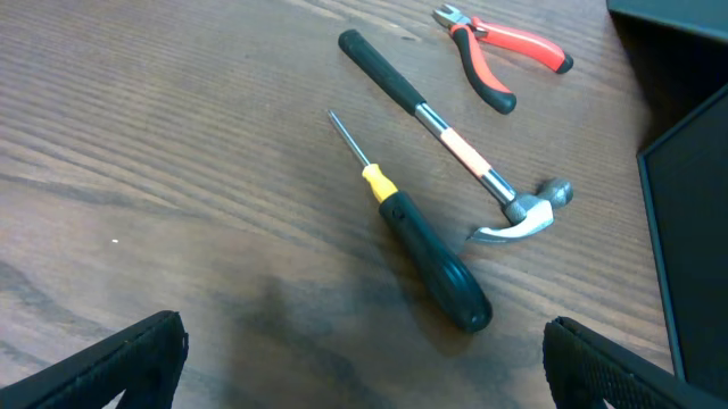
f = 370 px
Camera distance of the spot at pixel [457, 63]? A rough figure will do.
27 centimetres or so.
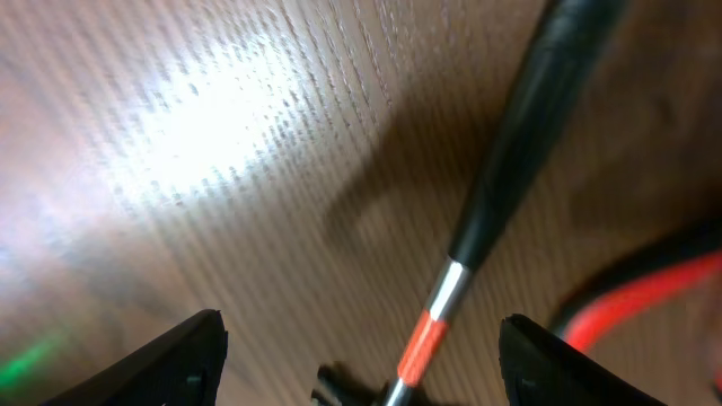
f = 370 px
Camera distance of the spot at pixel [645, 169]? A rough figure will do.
11 centimetres or so.
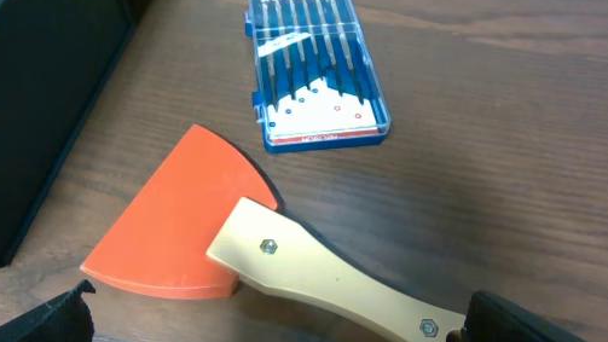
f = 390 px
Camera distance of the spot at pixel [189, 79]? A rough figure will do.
25 centimetres or so.
